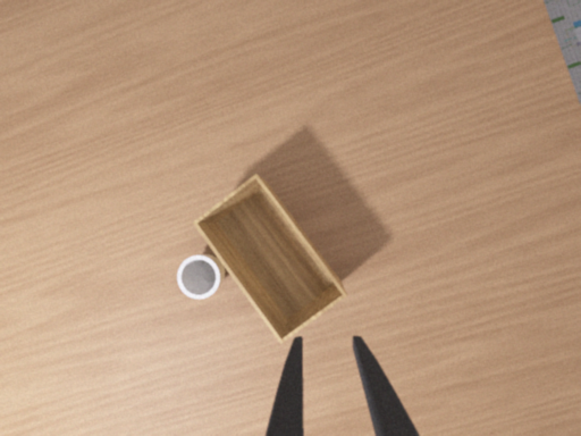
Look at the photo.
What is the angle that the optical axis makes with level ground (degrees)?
86
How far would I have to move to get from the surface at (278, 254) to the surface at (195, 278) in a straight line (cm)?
9.8
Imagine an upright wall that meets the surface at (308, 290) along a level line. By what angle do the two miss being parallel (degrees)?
90
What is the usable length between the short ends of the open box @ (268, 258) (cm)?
13.7
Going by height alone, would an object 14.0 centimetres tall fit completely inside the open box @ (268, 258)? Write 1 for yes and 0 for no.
0
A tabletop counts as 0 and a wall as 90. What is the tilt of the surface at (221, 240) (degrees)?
89
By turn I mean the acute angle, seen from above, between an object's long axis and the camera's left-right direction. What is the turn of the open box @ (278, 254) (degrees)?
53
